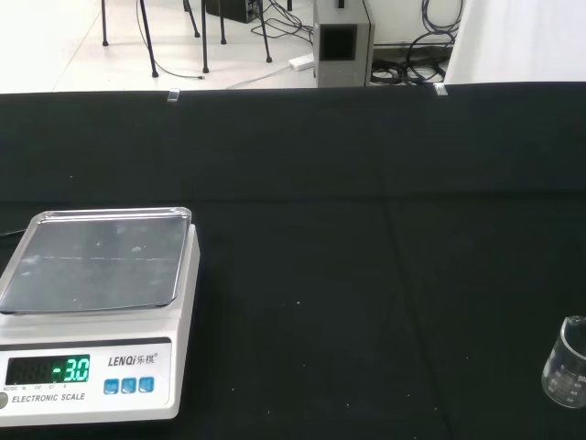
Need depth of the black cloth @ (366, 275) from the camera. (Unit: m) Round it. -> Roughly 0.68 metres.
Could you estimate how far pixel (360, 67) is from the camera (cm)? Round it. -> Roughly 226 centimetres.
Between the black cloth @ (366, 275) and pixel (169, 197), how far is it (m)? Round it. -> Roughly 0.31 metres.
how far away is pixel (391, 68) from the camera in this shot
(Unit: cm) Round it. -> Roughly 262 centimetres.
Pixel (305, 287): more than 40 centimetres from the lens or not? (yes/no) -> Yes.
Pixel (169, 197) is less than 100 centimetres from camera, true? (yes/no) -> Yes.
